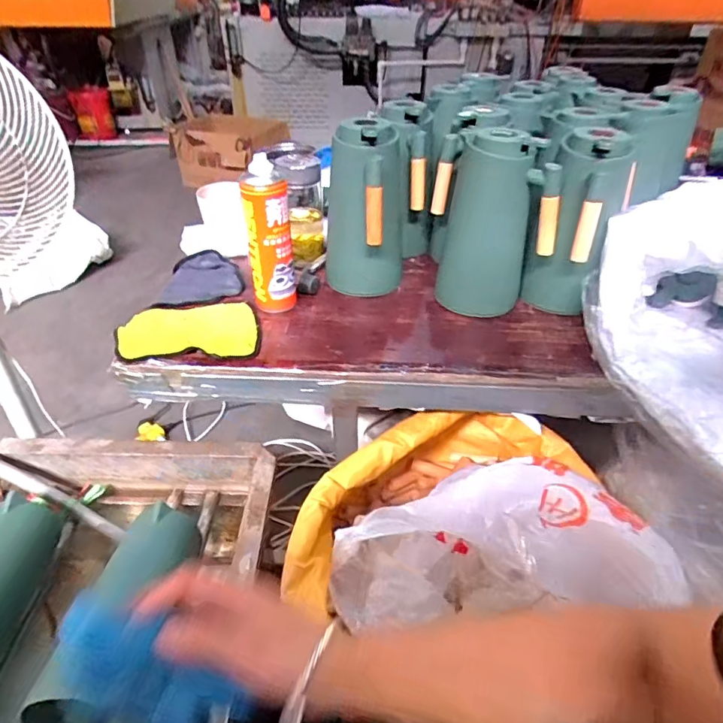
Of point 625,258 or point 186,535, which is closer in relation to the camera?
point 186,535

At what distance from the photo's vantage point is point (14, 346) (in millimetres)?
2101

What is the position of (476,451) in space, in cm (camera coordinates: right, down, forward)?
(20.3, 15.9, 87.8)

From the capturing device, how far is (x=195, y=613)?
1.051ft

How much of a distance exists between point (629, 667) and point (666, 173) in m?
0.788

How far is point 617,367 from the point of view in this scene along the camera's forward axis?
2.127 feet

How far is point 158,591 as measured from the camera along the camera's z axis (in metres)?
0.331

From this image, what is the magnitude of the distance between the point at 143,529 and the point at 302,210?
0.579 meters

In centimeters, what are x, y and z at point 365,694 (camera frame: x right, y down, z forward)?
(0.3, 21.4, 31.8)

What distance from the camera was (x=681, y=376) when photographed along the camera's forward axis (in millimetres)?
641

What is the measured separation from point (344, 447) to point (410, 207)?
82.5 cm

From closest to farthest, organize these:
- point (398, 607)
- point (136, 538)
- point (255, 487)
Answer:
1. point (398, 607)
2. point (136, 538)
3. point (255, 487)

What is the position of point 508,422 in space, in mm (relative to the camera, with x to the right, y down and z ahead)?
(224, 93, 756)

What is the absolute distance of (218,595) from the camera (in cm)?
32.8

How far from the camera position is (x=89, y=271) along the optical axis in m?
2.500

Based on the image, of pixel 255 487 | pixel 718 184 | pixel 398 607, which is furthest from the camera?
pixel 718 184

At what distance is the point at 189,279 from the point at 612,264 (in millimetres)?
703

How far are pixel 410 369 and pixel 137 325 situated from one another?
0.427 meters

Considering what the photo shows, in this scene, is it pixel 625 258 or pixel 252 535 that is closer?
pixel 252 535

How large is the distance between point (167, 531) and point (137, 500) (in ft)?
0.673

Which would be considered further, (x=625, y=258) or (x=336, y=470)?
(x=625, y=258)

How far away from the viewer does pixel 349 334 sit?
0.749 metres

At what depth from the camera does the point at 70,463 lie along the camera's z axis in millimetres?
771
